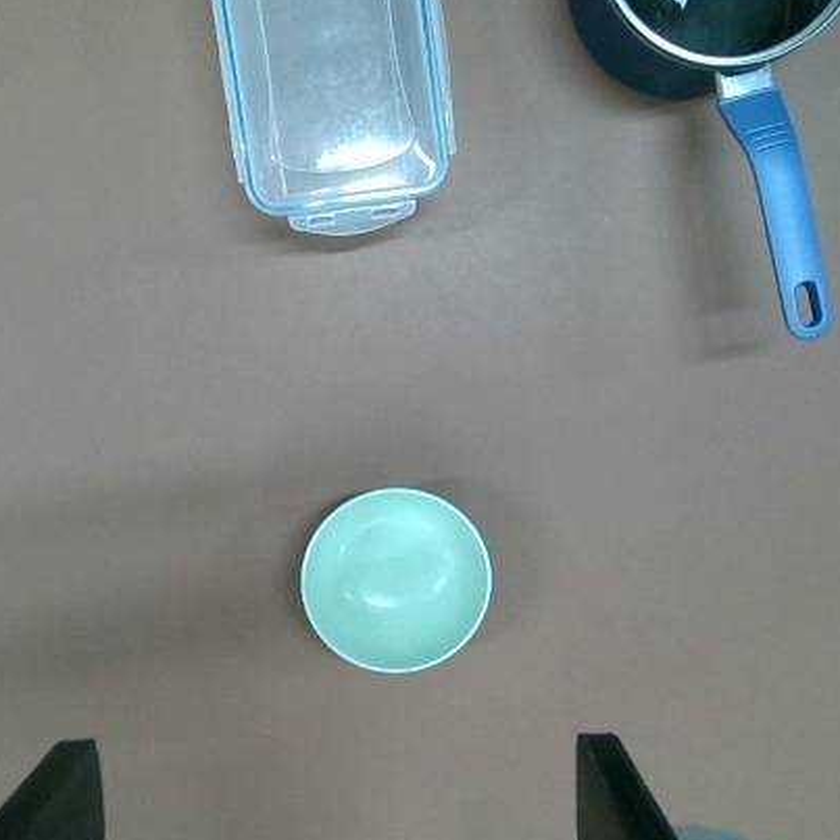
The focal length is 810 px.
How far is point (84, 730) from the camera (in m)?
0.63
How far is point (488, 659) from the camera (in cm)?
63.0
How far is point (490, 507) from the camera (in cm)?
61.3
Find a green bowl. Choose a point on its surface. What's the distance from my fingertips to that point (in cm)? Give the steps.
Where the fingertips would meet: at (339, 751), depth ≈ 16.4 cm
Green bowl: at (394, 578), depth ≈ 61.2 cm
Ahead = object depth - fingertip depth = 61.2 - 16.4 = 44.8 cm
Right of the fingertips ≈ 1.2 cm
Down from the fingertips ≈ 3.2 cm
Straight-line distance = √(ahead² + right² + down²) = √(44.8² + 1.2² + 3.2²) = 44.9 cm
